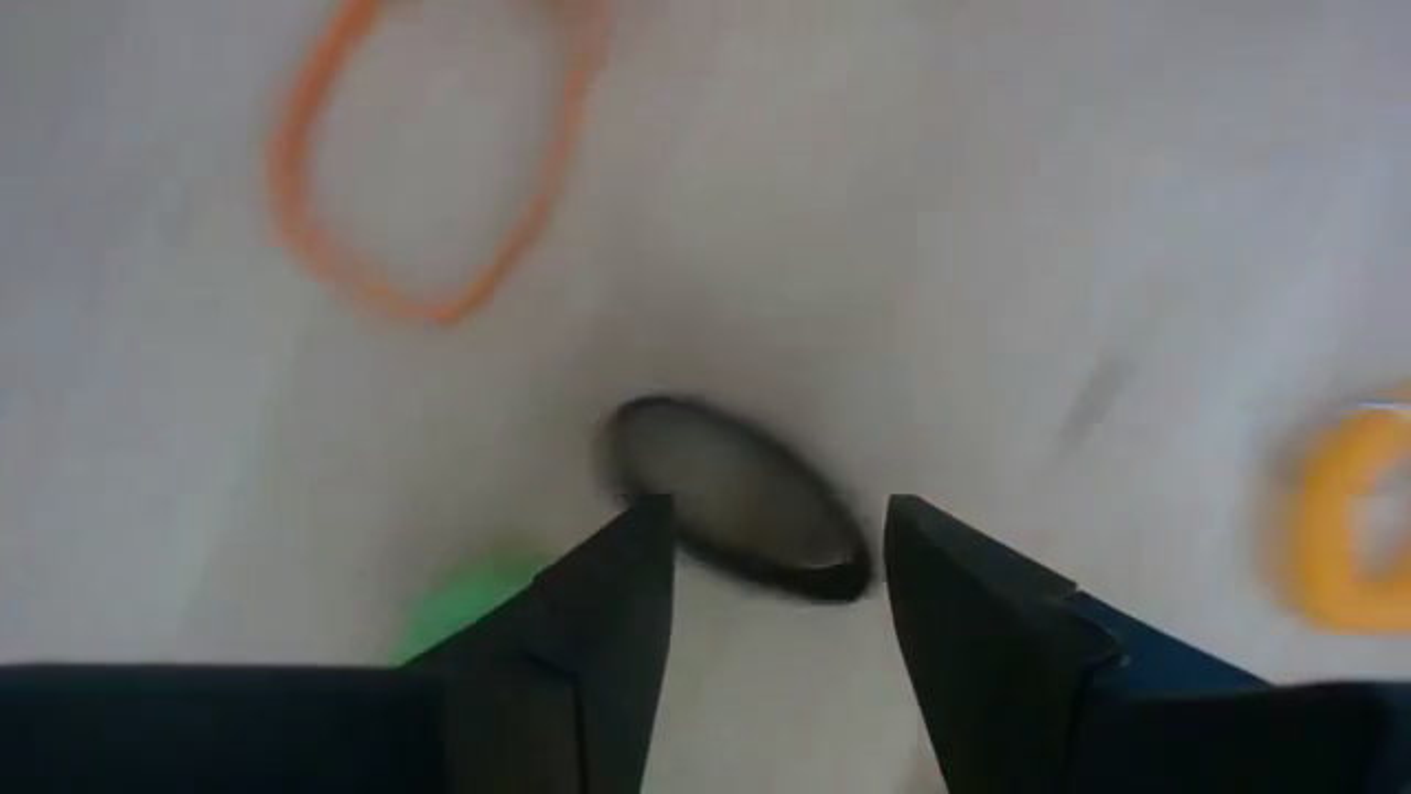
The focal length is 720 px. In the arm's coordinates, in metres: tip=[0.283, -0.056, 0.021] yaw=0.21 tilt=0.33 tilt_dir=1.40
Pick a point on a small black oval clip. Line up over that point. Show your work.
Small black oval clip: pixel (739, 506)
Spot straight below the gripper: (746, 497)
Gap right in the image ≈ 0.000 m
Gap up in the image ≈ -0.002 m
Image right, in the arm's axes = (cos(yaw), sin(yaw)) = (cos(0.21), sin(0.21)) = (0.978, 0.208)
Image up, in the arm's axes = (-sin(yaw), cos(yaw)) = (-0.208, 0.978)
Move = gap right × image right + gap up × image up = 0.000 × (0.978, 0.208) + (-0.002) × (-0.208, 0.978) = (0.000, -0.002) m
Goal = tip + move = (0.283, -0.056) + (0.000, -0.002) = (0.283, -0.058) m
Distance to move = √(0.000² + (-0.002)²) = 0.002 m
Lined up to begin with (within 0.02 m)? 0.002 < 0.02, so yes
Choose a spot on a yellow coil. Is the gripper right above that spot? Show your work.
Yellow coil: pixel (1345, 530)
Spot straight below the gripper: (746, 497)
Gap right in the image ≈ 0.132 m
Gap up in the image ≈ -0.011 m
Image right, in the arm's axes = (cos(yaw), sin(yaw)) = (cos(0.21), sin(0.21)) = (0.978, 0.208)
Image up, in the arm's axes = (-sin(yaw), cos(yaw)) = (-0.208, 0.978)
Move = gap right × image right + gap up × image up = 0.132 × (0.978, 0.208) + (-0.011) × (-0.208, 0.978) = (0.131, 0.017) m
Goal = tip + move = (0.283, -0.056) + (0.131, 0.017) = (0.414, -0.039) m
Distance to move = √(0.131² + 0.017²) = 0.132 m
Lined up (within 0.02 m)? 0.132 ≥ 0.02, so no
